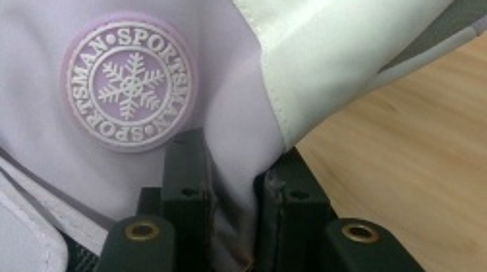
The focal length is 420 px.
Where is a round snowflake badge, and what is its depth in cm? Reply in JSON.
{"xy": [130, 93], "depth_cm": 8.7}
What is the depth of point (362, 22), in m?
0.085
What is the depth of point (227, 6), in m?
0.088
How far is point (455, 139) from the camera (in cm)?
24.9
